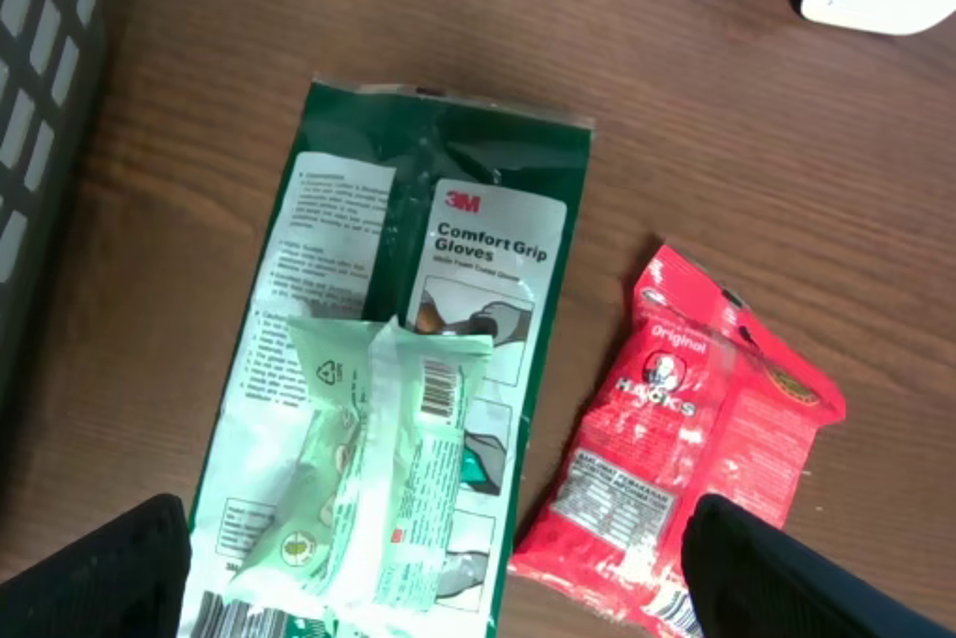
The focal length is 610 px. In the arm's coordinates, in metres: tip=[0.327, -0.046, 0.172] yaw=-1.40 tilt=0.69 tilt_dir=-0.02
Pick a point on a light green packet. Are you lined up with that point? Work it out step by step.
Light green packet: pixel (348, 552)
Where the gripper would land if lowered straight down: (372, 483)
Error right in the picture: about -0.007 m
Error up in the picture: about -0.024 m
Picture right, in the arm's axes = (cos(yaw), sin(yaw)) = (cos(-1.40), sin(-1.40)) = (0.170, -0.985)
Picture up, in the arm's axes = (-sin(yaw), cos(yaw)) = (0.985, 0.170)
Move = error right * picture right + error up * picture up = -0.007 * (0.170, -0.985) + (-0.024) * (0.985, 0.170) = (-0.025, 0.003) m
New position = tip + move = (0.327, -0.046) + (-0.025, 0.003) = (0.302, -0.043) m
Distance to move = sqrt((-0.025)^2 + 0.003^2) = 0.025 m
Lined up (within 0.02 m)? 0.025 >= 0.02, so no
